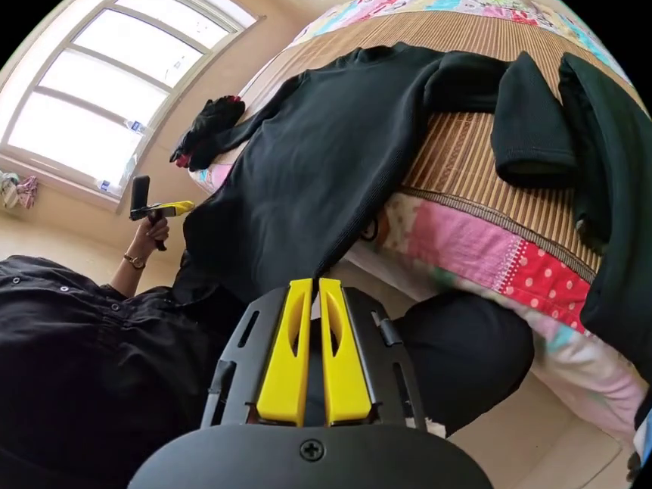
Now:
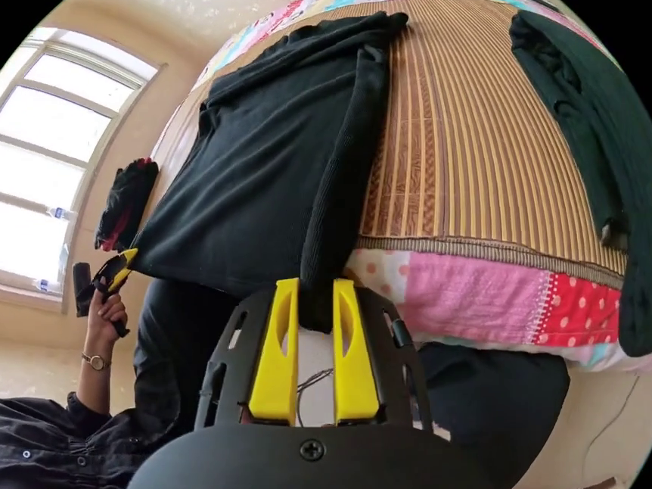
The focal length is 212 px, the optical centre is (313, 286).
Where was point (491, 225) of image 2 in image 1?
[483, 195]
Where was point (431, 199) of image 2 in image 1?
[448, 171]
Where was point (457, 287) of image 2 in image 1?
[447, 228]
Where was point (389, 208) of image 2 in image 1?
[419, 171]
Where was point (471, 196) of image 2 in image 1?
[476, 175]
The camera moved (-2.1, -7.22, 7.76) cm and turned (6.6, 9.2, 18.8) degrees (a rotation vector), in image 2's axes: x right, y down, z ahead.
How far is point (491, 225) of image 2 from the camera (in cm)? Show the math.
Same point in image 1: (483, 195)
Lens distortion: too large to triangulate
Depth by eye ≈ 11.8 cm
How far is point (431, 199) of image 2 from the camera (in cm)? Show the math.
Same point in image 1: (448, 171)
Lens distortion: too large to triangulate
Depth by eye ≈ 14.4 cm
